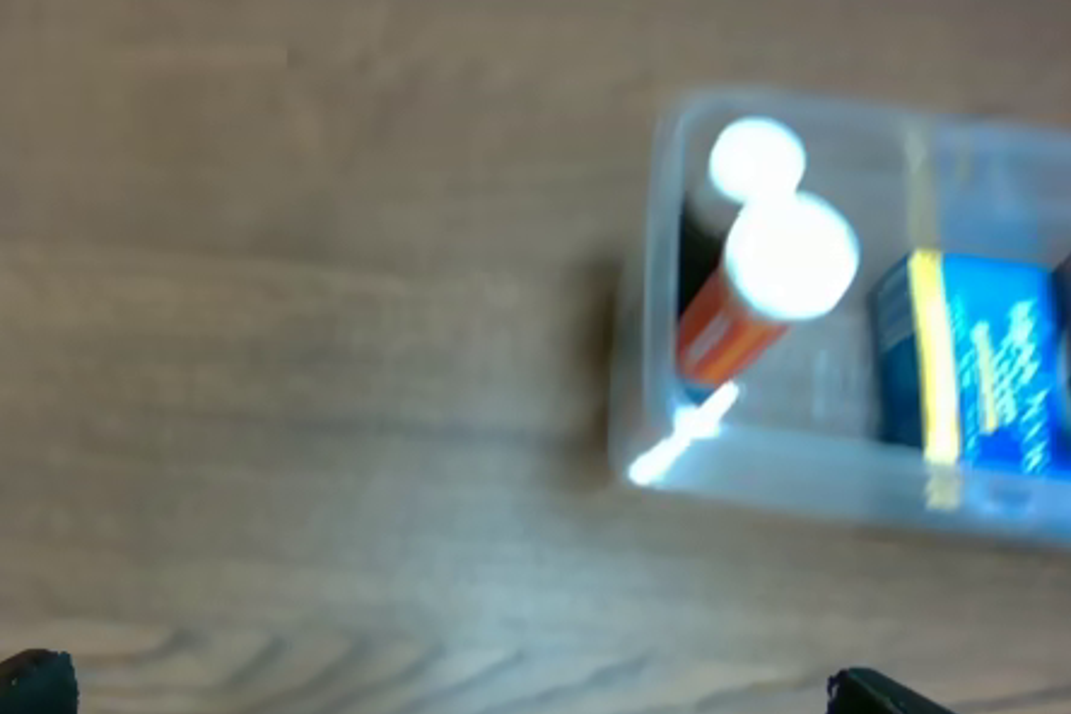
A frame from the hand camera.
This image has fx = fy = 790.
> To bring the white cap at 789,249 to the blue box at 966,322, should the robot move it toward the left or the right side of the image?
right
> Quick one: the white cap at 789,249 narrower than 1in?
no
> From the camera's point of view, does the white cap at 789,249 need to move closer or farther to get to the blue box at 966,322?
farther
